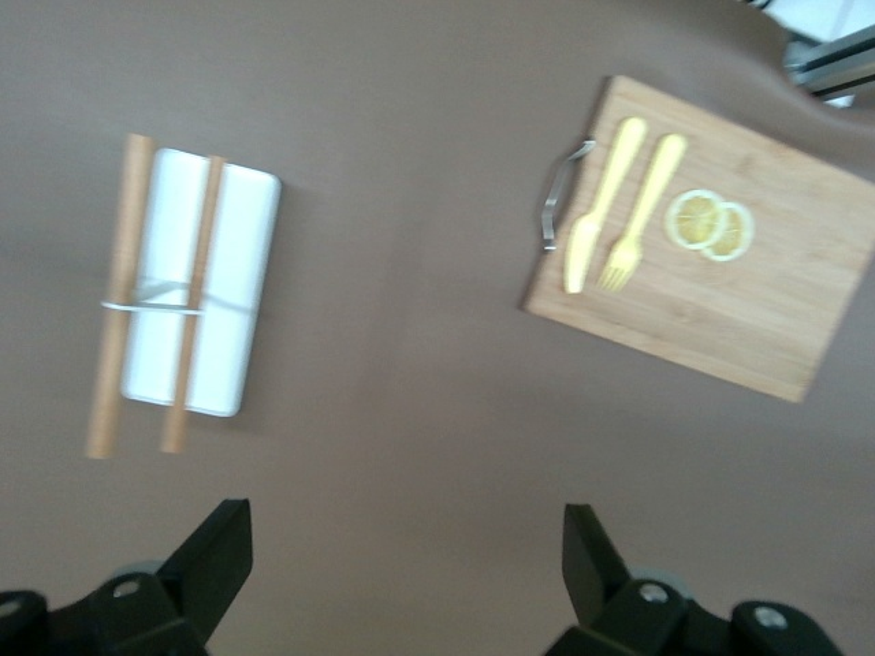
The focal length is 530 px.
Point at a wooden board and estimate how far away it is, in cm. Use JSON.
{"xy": [752, 320], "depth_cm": 55.9}
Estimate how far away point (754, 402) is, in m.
0.592
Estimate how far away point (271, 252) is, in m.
0.506
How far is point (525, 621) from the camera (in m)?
0.617
